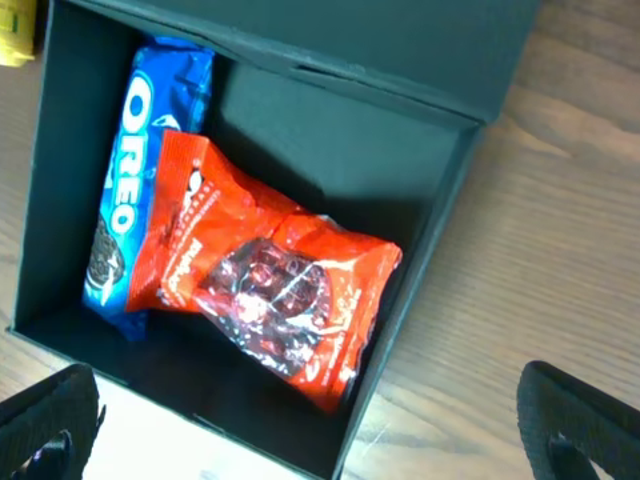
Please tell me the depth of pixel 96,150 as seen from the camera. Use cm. Roughly 24.5 cm
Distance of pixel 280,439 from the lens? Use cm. Roughly 22.1 cm
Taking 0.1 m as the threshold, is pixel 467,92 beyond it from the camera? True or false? True
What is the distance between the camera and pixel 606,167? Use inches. Roughly 8.8 in
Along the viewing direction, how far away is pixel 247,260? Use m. Roughly 0.232 m
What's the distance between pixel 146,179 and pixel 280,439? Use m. Roughly 0.157 m
